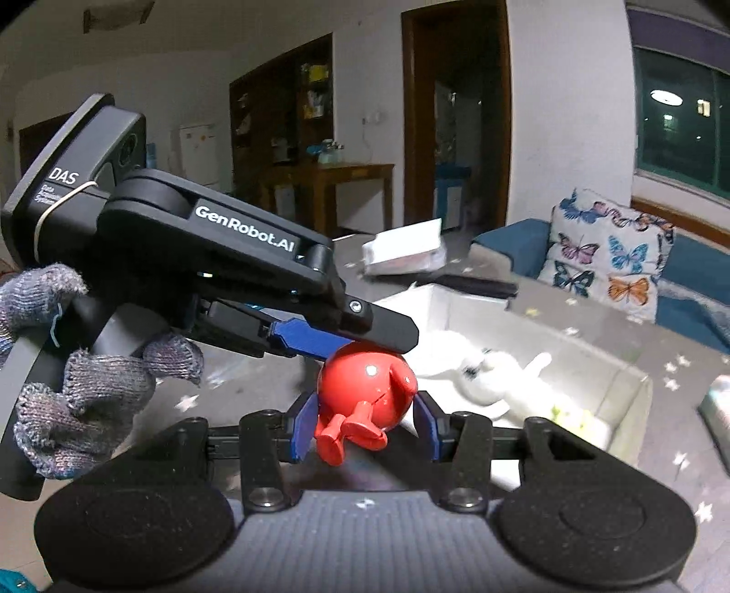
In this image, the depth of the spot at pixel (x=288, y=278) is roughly 11.8 cm.
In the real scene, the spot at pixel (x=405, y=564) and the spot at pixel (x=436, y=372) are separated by 32.1 cm, point to point.
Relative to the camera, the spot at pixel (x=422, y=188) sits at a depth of 267.9 cm.
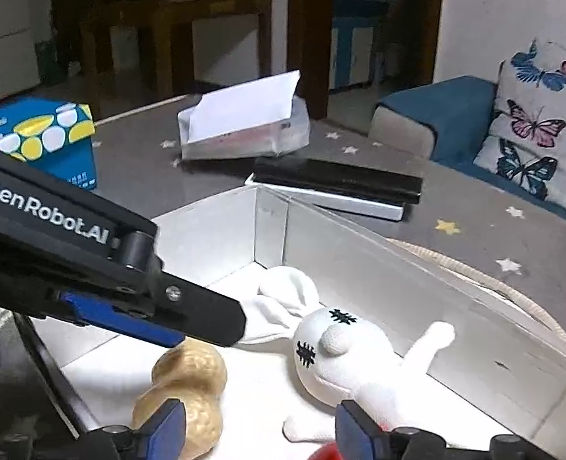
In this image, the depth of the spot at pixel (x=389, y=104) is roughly 129.9 cm.
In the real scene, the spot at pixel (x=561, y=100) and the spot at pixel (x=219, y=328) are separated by 161.3 cm, point to point.
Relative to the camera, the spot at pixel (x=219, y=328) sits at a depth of 16.5 cm.
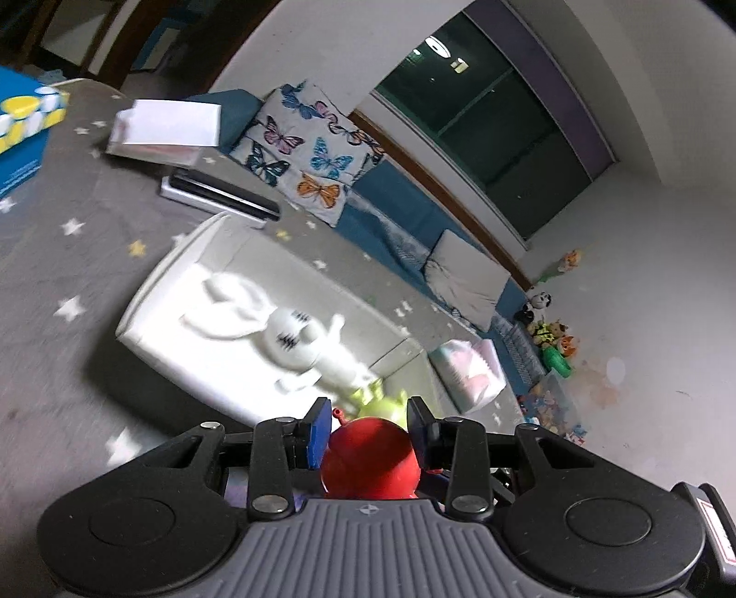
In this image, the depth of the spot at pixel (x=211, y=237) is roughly 31.2 cm.
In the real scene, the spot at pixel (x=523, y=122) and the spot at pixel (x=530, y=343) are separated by 195.6 cm, point to point.
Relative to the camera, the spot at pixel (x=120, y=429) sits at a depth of 18.2 cm.
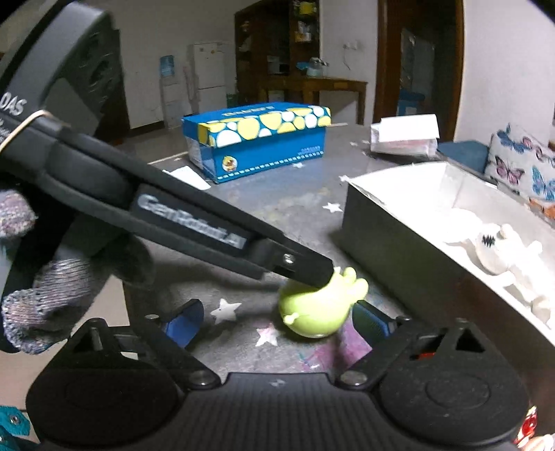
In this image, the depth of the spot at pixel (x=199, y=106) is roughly 377.3 cm.
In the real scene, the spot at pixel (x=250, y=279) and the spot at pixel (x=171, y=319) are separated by 13.1 cm, point to point.
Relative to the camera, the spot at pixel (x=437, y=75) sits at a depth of 268.4 cm.
